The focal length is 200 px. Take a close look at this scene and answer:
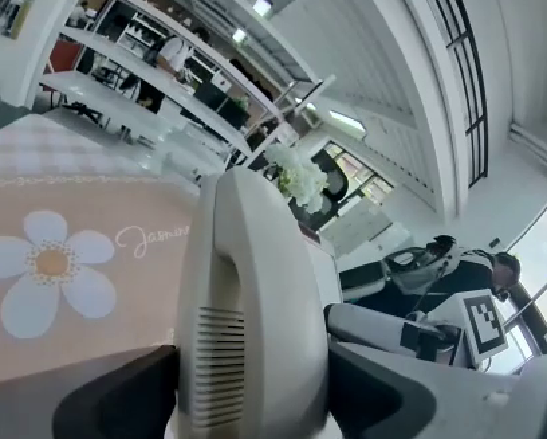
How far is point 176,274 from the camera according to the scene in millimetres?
301

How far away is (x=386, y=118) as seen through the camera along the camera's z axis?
2.637 meters

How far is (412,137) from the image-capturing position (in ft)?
9.128

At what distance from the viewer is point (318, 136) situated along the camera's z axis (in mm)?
5581

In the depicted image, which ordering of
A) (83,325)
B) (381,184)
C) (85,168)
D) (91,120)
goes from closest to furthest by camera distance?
(83,325) → (85,168) → (91,120) → (381,184)

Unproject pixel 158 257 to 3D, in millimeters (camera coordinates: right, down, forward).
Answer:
(-189, 59, 298)

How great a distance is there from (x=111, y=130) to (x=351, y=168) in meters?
4.981

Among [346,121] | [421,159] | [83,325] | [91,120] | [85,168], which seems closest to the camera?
[83,325]

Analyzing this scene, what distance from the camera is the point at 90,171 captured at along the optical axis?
11.71 inches

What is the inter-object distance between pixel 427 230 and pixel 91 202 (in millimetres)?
4158

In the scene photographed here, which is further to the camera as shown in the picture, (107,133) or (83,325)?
(107,133)

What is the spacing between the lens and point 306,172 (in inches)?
13.84

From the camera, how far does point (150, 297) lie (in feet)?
0.783

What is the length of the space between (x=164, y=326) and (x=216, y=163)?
2.045m

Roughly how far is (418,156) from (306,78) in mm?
2536

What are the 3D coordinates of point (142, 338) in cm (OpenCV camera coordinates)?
(-15.9, 14.4, 19.1)

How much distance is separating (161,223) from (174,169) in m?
2.309

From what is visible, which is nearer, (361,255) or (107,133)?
(107,133)

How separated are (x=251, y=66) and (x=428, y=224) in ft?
18.871

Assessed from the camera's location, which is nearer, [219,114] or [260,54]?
[219,114]

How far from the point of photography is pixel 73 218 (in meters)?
0.217

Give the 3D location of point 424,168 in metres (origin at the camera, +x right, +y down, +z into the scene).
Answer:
(2.596, -0.923, 3.097)

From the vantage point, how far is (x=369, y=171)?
4.676 m
